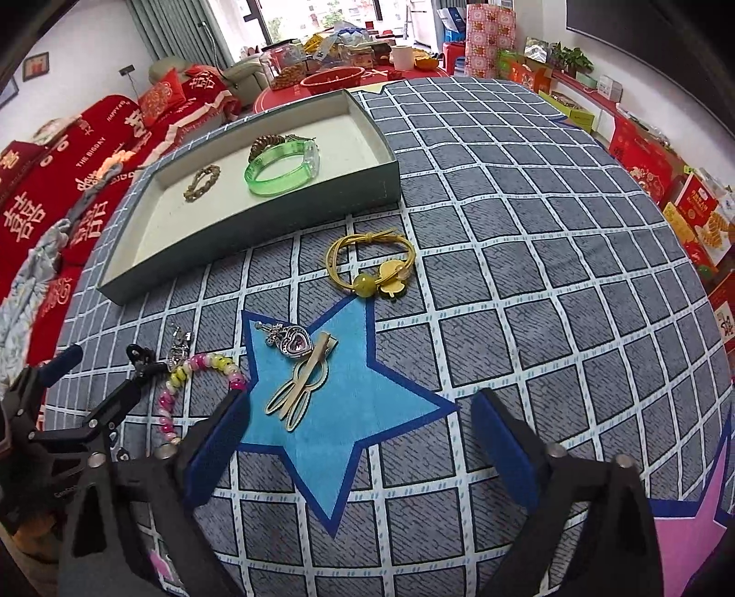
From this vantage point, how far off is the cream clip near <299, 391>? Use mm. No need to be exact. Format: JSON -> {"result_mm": 143}
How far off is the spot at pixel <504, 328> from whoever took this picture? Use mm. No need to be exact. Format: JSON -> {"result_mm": 139}
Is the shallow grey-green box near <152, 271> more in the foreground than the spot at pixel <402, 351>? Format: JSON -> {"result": false}
